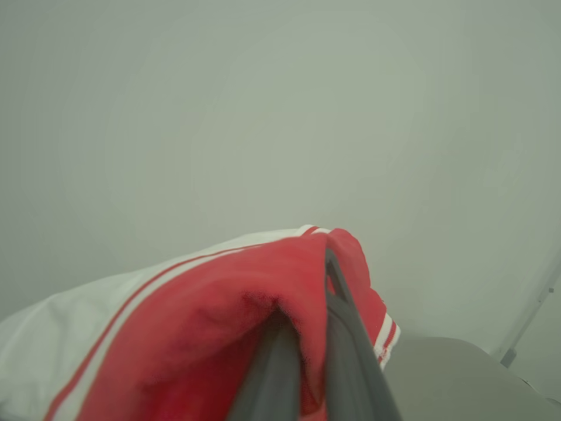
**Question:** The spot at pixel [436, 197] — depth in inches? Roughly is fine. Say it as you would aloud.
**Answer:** thirty inches

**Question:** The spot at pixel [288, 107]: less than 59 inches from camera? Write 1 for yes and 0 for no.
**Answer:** 1

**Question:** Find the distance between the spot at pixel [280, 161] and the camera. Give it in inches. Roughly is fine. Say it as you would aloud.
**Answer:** twenty-five inches

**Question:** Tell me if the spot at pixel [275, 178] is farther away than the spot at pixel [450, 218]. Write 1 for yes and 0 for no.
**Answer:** 0

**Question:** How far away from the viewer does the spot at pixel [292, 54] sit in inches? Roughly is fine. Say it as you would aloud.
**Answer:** twenty-three inches

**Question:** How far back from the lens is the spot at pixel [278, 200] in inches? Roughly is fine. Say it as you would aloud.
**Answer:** twenty-six inches

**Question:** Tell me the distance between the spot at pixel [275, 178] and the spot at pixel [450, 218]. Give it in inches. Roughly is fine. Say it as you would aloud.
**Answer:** twenty-one inches

